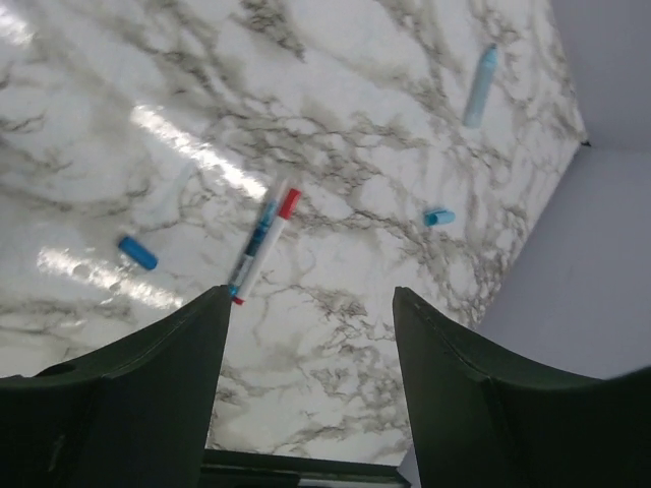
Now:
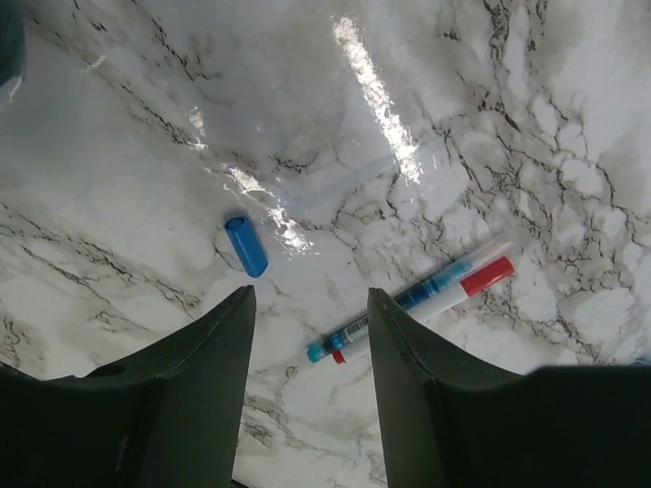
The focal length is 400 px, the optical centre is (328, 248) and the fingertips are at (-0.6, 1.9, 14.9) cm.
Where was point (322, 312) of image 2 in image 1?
[211, 277]
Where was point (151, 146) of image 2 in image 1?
[50, 220]
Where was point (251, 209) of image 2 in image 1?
[129, 230]
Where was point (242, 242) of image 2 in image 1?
[135, 253]
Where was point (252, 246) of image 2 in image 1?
[141, 251]
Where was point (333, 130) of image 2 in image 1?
[149, 164]
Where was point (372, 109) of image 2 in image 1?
[164, 143]
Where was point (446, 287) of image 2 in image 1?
[270, 221]
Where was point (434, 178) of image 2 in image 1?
[221, 164]
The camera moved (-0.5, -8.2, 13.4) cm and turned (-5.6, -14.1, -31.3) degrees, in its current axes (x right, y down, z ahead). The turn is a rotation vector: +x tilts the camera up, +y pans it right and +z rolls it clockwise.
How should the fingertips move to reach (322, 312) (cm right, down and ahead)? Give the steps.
In image 1: (211, 277)
Lens distortion: small
Corrected for the turn = (211, 277) rotated by (5.6, 14.1, 31.3) degrees = (320, 202)
Parallax in y = 202 − 312 = -110 px
Pixels from centre = 202 − 248 = -46 px
Depth = (focal length × move down − pixels from centre × move ahead) / parallax = (400 × (-8.2) − (-46) × 13.4) / (-110) = (-3280 − (-616.4)) / (-110) = -2663.6 / (-110) = 24.2 cm
Right of the camera = (x − centre x) × depth / focal length = (322 − 328) × 24.2 / 400 = -0.4 cm
Down from the camera = (y − centre y) × depth / focal length = (312 − 248) × 24.2 / 400 = 3.9 cm
Offset = (right, down, depth) − fingertips = (-0.4, 3.9, 24.2) − (-0.6, 1.9, 14.9) = (0.2, 2.0, 9.3) cm
If I closed now, would that point be between the fingertips? no
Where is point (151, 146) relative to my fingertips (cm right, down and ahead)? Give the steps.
In image 1: (50, 220)
Lens distortion: small
Corrected for the turn = (50, 220) rotated by (5.6, 14.1, 31.3) degrees = (225, 84)
Parallax in x = 225 − 151 = 74 px
Pixels from centre = 225 − 328 = -103 px
Depth = (focal length × move right − pixels from centre × move ahead) / parallax = (400 × (-0.5) − (-103) × 13.4) / 74 = (-200 − (-1380.2)) / 74 = 1180.2 / 74 = 15.9 cm
Right of the camera = (x − centre x) × depth / focal length = (151 − 328) × 15.9 / 400 = -7.0 cm
Down from the camera = (y − centre y) × depth / focal length = (146 − 248) × 15.9 / 400 = -4.1 cm
Offset = (right, down, depth) − fingertips = (-7.0, -4.1, 15.9) − (-0.6, 1.9, 14.9) = (-6.4, -6.0, 1.0) cm
If I closed now, would that point be between the fingertips? no
